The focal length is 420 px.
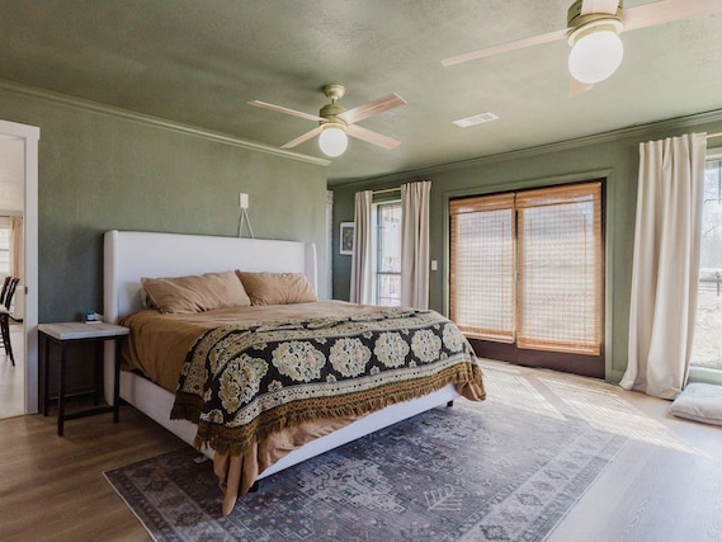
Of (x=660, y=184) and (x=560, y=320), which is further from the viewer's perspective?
(x=560, y=320)

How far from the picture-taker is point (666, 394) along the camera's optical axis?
12.3ft

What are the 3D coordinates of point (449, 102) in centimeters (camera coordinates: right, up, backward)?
(71, 136, -343)

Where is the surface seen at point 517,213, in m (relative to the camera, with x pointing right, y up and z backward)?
(1.79, 0.66, -4.91)

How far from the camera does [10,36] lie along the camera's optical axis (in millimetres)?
2408

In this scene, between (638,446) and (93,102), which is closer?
(638,446)

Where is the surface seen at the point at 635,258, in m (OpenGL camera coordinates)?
(2.54, 0.12, -4.01)

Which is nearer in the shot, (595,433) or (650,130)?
(595,433)

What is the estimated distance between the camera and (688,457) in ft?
8.38

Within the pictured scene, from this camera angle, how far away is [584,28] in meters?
1.87

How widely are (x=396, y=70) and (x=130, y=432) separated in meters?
3.01

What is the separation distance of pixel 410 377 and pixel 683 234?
282 cm

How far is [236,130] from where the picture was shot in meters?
4.14

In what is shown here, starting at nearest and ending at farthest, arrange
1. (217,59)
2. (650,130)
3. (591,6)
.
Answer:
(591,6), (217,59), (650,130)

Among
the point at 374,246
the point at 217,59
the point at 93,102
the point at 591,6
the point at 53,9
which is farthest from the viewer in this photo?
the point at 374,246

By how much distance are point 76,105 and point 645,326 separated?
532cm

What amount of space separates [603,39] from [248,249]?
3.52 metres

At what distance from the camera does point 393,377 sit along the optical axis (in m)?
2.66

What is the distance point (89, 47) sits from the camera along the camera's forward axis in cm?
255

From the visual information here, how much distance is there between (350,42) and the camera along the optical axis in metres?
2.48

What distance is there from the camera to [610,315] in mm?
4274

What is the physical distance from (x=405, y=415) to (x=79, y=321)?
108 inches

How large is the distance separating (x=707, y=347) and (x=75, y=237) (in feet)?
18.2
